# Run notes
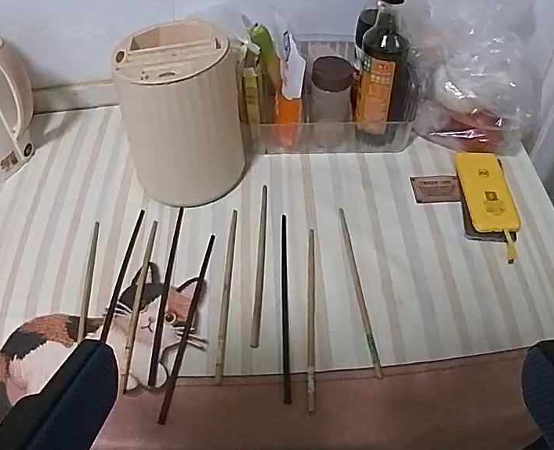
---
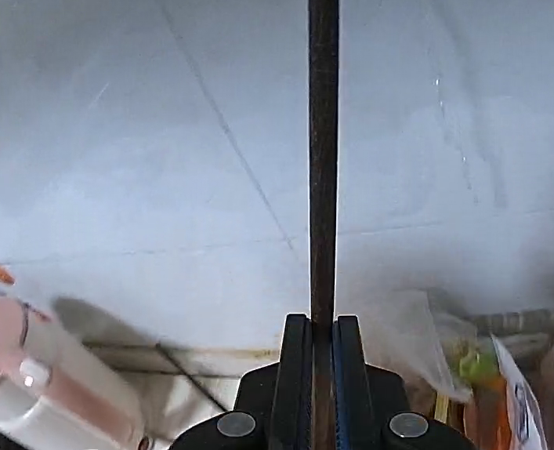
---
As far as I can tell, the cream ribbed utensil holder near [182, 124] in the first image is 502 millimetres from the camera.
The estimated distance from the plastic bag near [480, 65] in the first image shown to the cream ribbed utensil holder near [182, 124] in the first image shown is 373 millimetres.
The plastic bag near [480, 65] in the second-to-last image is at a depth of 548 millimetres.
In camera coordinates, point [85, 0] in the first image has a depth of 601 millimetres.
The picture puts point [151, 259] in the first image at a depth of 557 millimetres.
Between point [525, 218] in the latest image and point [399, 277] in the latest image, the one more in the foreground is point [525, 218] in the latest image.
